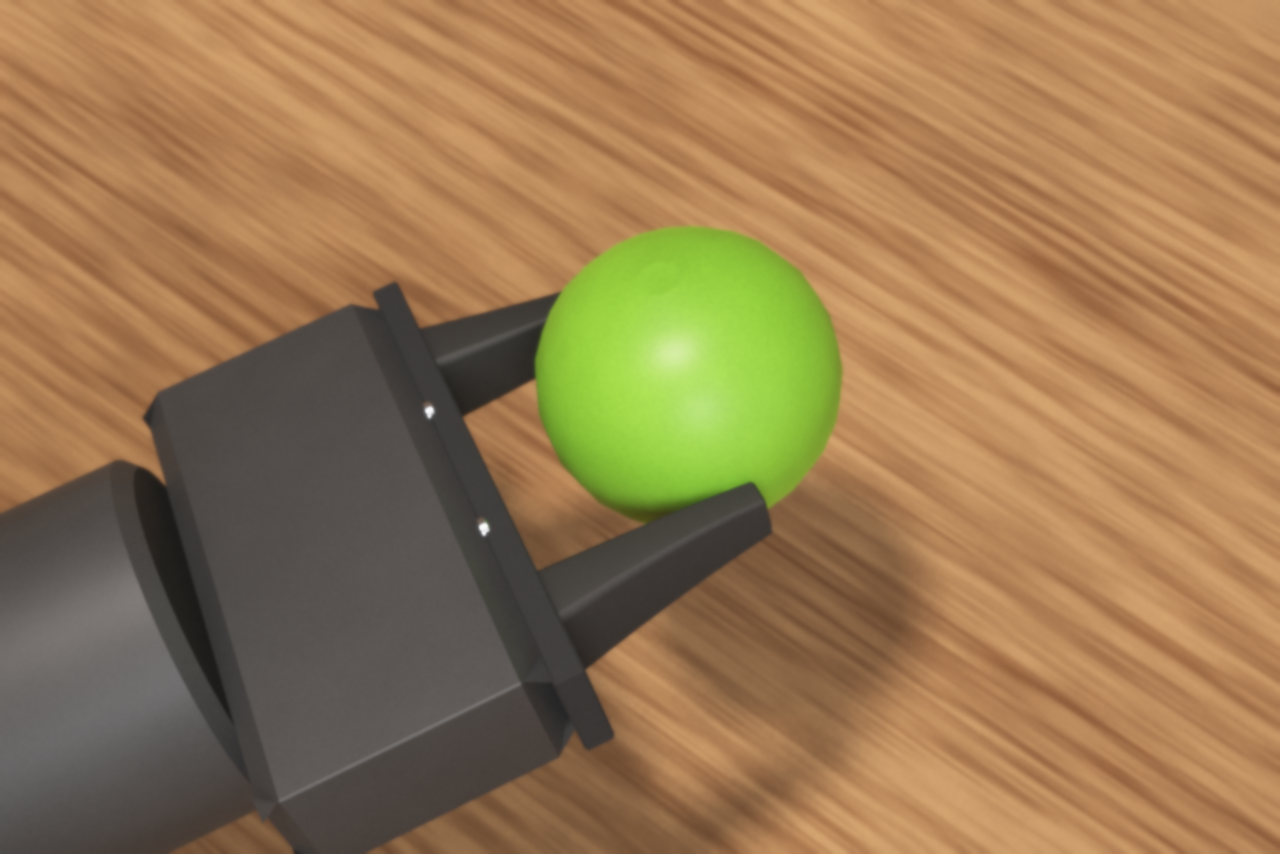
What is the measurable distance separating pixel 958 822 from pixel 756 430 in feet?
0.512

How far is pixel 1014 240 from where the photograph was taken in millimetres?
459

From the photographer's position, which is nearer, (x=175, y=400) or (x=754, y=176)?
(x=175, y=400)

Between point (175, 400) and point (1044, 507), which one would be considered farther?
point (1044, 507)

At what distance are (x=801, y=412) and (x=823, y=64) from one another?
0.201m

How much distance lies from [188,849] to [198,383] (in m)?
0.140

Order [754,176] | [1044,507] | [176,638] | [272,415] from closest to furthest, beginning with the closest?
[176,638] → [272,415] → [1044,507] → [754,176]

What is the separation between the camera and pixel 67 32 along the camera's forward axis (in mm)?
503

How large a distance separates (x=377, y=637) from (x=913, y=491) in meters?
0.187

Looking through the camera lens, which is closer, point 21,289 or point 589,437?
point 589,437

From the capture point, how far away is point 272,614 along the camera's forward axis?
11.98 inches

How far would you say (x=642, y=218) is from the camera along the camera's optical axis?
470 millimetres

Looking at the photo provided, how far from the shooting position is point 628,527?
442mm

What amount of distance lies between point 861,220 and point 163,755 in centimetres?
25.3

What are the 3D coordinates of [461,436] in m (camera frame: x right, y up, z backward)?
(-0.035, -0.002, -0.325)

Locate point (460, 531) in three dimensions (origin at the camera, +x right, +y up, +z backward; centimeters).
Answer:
(-3.3, -1.9, -30.9)

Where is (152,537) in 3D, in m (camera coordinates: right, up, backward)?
(-0.088, -0.020, -0.302)

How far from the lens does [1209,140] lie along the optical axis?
1.523 ft

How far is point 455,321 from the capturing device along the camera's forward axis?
1.148ft

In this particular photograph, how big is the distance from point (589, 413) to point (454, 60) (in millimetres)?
215

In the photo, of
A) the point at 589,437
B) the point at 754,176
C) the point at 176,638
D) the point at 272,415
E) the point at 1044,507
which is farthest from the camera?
the point at 754,176

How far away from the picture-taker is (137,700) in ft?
0.941

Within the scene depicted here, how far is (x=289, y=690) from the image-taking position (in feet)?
0.959
